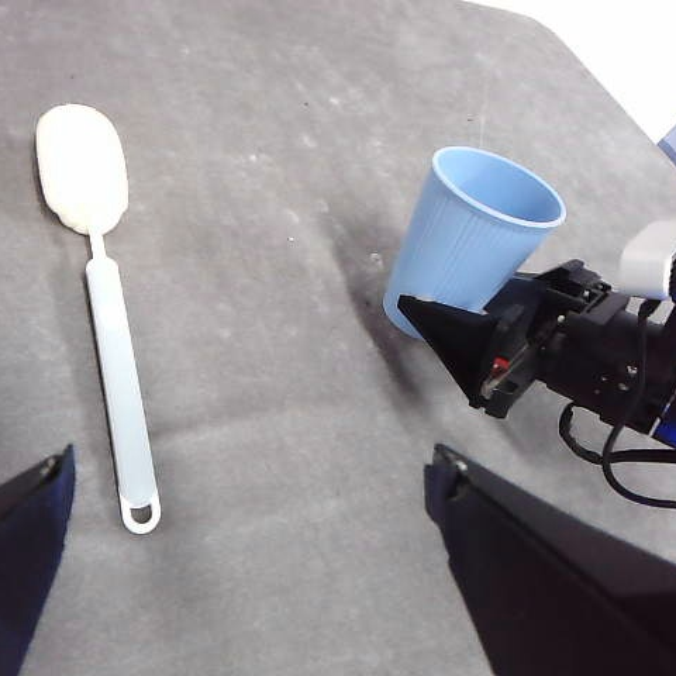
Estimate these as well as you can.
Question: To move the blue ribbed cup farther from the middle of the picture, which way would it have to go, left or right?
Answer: right

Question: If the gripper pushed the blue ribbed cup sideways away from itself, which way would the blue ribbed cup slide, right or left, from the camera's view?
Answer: right

